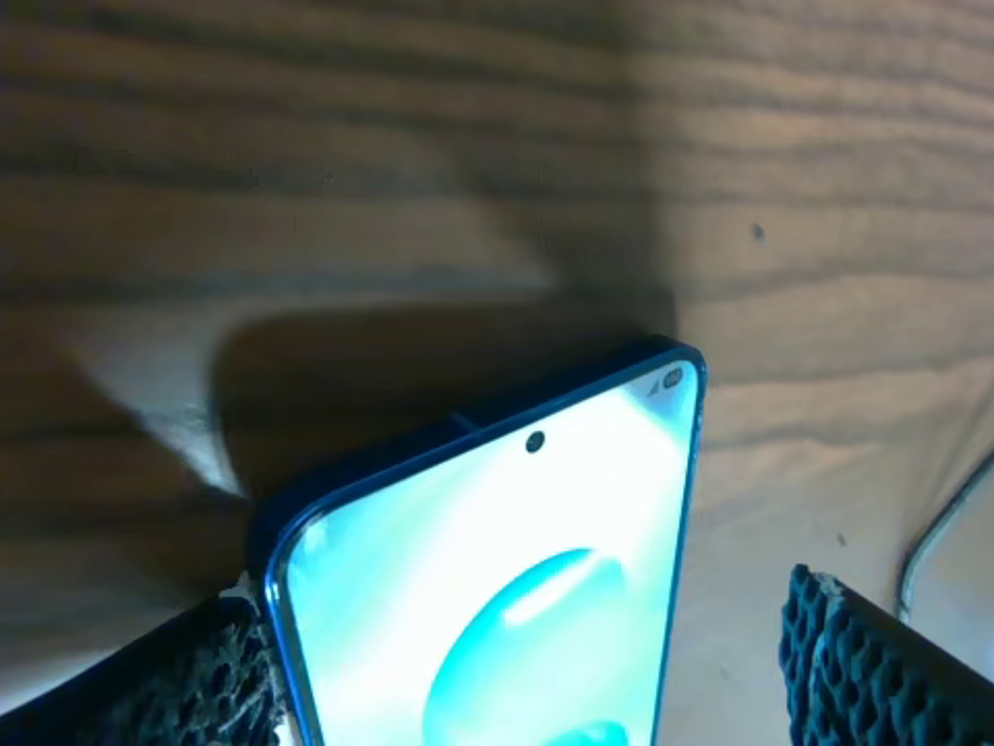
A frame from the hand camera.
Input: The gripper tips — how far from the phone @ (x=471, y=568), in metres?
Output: Measured from the fingertips, the phone @ (x=471, y=568) is 0.011m away.
